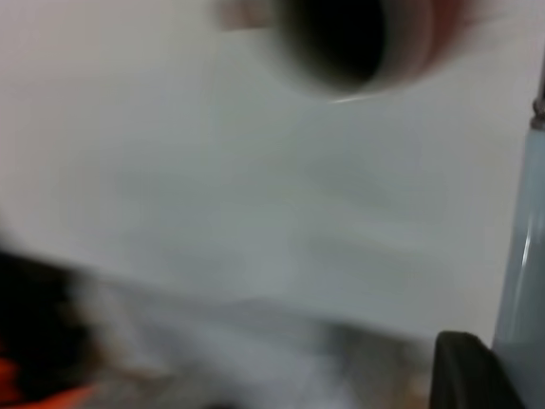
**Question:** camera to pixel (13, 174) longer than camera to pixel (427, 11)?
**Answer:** yes

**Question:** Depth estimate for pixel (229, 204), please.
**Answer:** roughly 50.9cm

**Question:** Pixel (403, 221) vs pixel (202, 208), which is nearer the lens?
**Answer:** pixel (403, 221)

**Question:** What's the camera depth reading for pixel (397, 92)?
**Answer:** roughly 36.0cm

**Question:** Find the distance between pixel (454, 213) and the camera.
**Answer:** roughly 38.1cm

